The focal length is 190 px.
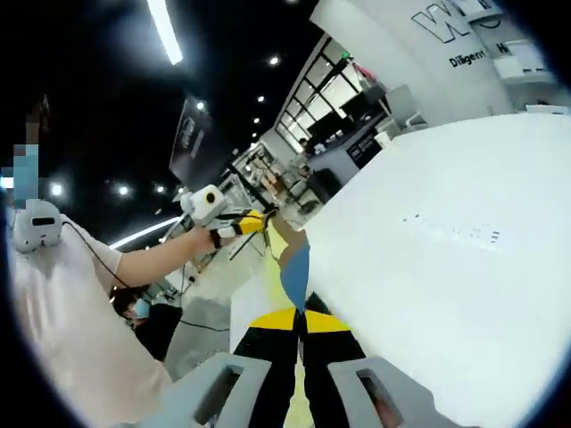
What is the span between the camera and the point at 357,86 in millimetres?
2780

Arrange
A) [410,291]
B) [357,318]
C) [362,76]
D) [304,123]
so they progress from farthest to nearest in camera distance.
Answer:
[304,123], [362,76], [357,318], [410,291]

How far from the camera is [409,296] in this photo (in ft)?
0.833

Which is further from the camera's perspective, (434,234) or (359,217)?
(359,217)

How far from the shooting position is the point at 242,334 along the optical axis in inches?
19.12

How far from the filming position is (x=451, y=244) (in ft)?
0.830

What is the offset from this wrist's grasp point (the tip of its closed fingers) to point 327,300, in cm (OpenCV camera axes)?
(5.7, 11.5, 25.8)

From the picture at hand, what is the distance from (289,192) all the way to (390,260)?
4.120m

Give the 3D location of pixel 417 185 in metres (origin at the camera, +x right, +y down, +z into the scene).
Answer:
(0.347, -0.109, 0.452)

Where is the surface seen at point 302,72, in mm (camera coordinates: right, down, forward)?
(125, -3561, 3413)

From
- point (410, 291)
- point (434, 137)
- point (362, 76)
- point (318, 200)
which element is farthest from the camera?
point (318, 200)

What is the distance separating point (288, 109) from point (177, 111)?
3489 millimetres

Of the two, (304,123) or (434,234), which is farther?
(304,123)

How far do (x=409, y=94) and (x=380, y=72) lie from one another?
21.93 inches

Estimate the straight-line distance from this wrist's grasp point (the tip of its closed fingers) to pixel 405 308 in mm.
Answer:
213

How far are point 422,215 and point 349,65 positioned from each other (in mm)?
3631

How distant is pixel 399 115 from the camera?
69.29 inches

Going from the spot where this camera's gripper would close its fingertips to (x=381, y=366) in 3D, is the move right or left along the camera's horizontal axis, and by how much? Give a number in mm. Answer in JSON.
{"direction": "right", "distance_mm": 19}

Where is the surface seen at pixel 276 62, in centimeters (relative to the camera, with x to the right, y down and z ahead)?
(-41.6, -324.6, 277.3)

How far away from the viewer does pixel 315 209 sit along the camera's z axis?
335.8 cm

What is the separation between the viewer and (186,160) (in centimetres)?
85.2

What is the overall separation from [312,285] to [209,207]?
0.312 meters

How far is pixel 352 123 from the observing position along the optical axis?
101.69 inches

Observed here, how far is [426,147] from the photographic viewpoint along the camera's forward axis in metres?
0.557

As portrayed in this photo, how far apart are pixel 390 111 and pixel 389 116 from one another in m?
0.079

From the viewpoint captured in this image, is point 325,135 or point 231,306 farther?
point 325,135

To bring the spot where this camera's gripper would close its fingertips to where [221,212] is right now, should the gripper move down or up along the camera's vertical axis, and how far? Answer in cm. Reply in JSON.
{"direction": "up", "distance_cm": 7.8}
